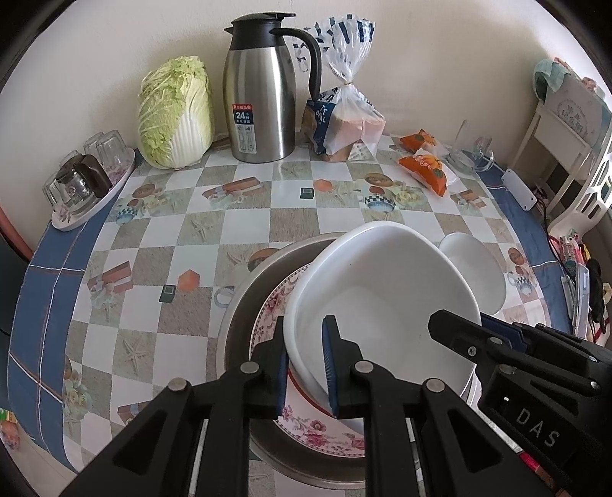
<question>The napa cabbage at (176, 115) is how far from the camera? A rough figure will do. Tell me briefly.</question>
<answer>Depth: 27 centimetres.</answer>
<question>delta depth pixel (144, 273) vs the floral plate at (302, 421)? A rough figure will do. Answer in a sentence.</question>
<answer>It's 11 centimetres deeper.</answer>
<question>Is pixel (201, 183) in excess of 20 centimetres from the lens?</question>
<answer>Yes.</answer>
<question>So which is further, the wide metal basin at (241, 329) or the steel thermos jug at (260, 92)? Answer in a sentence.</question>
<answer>The steel thermos jug is the more distant one.</answer>
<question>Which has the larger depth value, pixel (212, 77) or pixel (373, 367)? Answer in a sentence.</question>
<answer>Pixel (212, 77), it's more distant.</answer>
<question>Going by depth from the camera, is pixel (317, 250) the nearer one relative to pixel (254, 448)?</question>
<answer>No.</answer>
